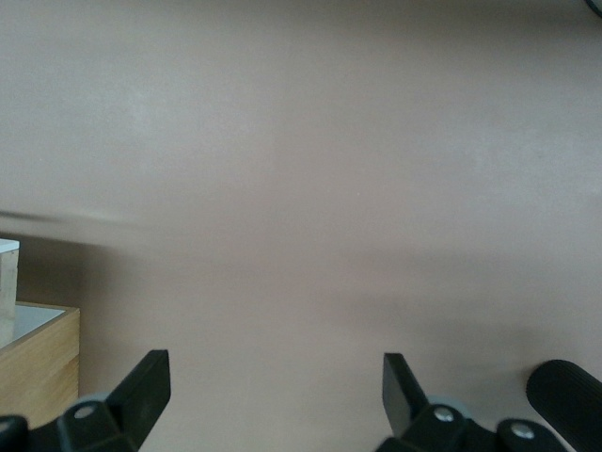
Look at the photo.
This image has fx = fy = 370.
Query: Compute the norm of the vector from the surface at 197,263 to the surface at 511,136.
[a] 29.0cm
[b] 48.3cm
[c] 17.5cm
Result: b
Query: Please give distance of the surface at 118,196 from the surface at 87,360.
[a] 14.6cm
[b] 26.2cm
[c] 84.8cm
[d] 47.1cm
Result: b
Query: The surface at 87,360 is how far from the camera?
[a] 55.8cm
[b] 92.1cm
Result: a
Query: Let me know the depth of the surface at 369,179.
[a] 51.6cm
[b] 109.9cm
Result: a
Query: Depth estimate for the surface at 511,136, please.
[a] 50.6cm
[b] 28.3cm
Result: a
Query: From where this photo was taken, how far away is the surface at 197,263?
[a] 25.8cm
[b] 53.4cm
Result: b
Query: is the surface at 256,287 closer than 80cm to the camera
[a] Yes
[b] No
Result: a
